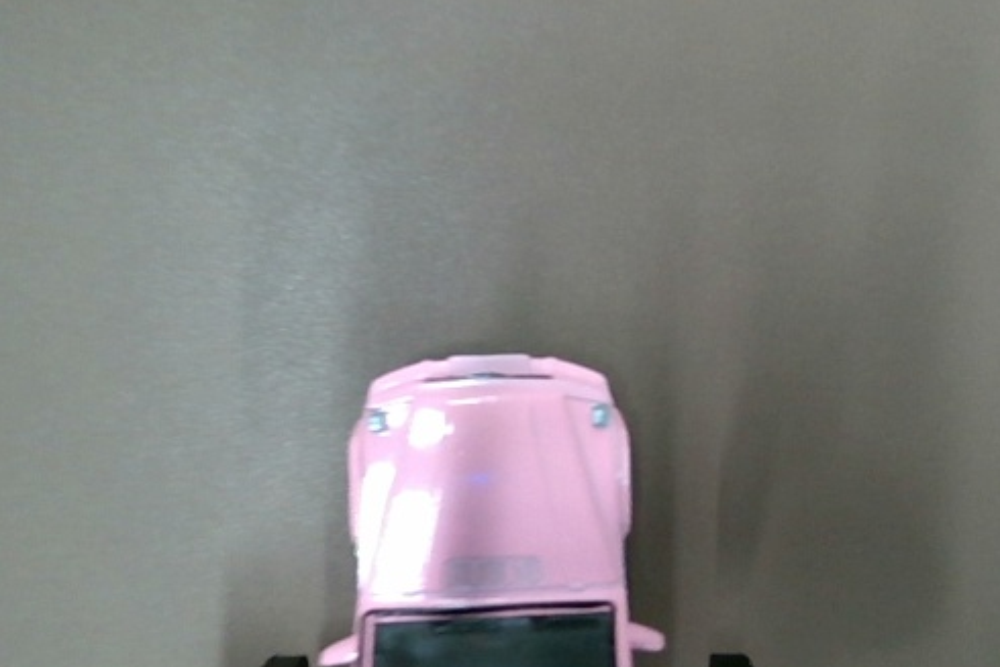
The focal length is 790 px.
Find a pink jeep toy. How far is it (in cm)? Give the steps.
Location: (486, 651)
Opposite edges: (356, 607), (627, 607)
Apparent size = 627 - 356 = 271 px
Actual size: about 4.6 cm
Distance = focal length * actual size / apparent size = 790 * 4.6 / 271 = 13.4 cm
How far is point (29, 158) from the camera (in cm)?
15.4
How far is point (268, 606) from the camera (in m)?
0.159
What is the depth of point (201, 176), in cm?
15.7
